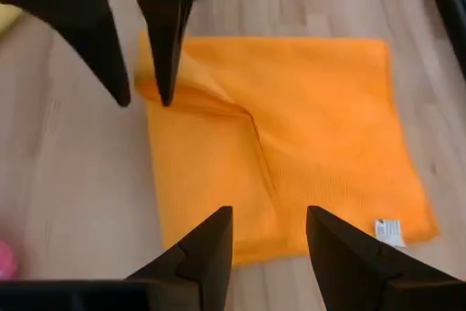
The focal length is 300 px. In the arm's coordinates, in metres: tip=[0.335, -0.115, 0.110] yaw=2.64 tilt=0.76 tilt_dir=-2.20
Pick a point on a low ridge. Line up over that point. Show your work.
Low ridge: pixel (221, 104)
Going straight down, the gripper lands at: (242, 252)
Offset right in the image ≈ -0.021 m
Offset up in the image ≈ 0.108 m
Image right, in the arm's axes = (cos(yaw), sin(yaw)) = (cos(2.64), sin(2.64)) = (-0.877, 0.481)
Image up, in the arm's axes = (-sin(yaw), cos(yaw)) = (-0.481, -0.877)
Move = offset right × image right + offset up × image up = -0.021 × (-0.877, 0.481) + 0.108 × (-0.481, -0.877) = (-0.034, -0.105) m
New position = tip + move = (0.335, -0.115) + (-0.034, -0.105) = (0.301, -0.220) m
Length of the move = √((-0.034)² + (-0.105)²) = 0.110 m
Lined up before moving (within 0.02 m)? 0.110 ≥ 0.02, so no
